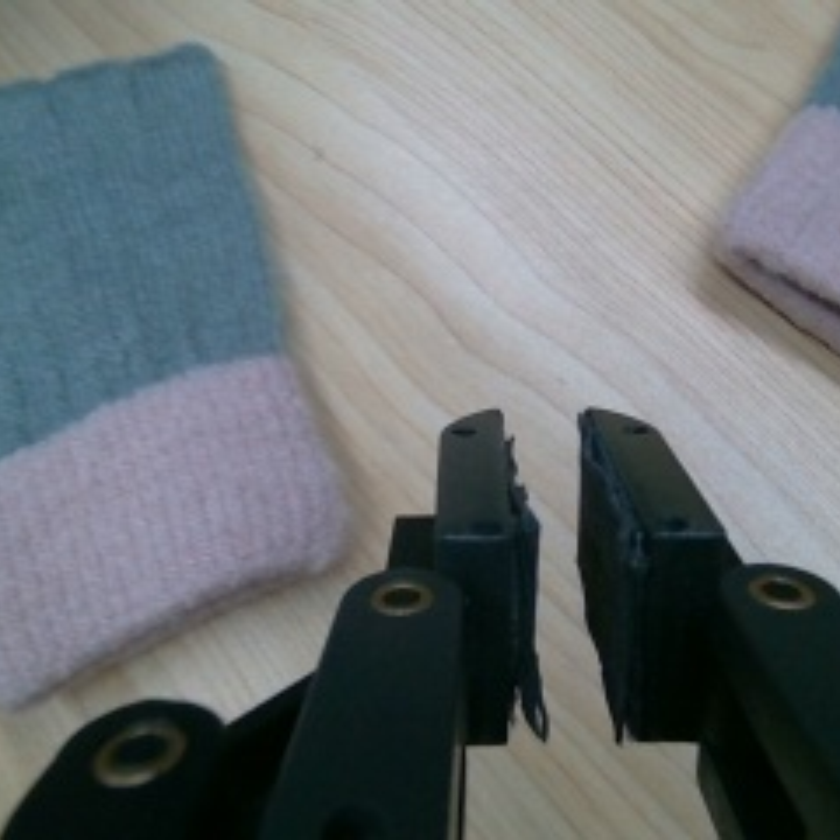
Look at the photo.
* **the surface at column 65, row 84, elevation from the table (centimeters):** 0.0
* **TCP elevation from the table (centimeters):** 6.7
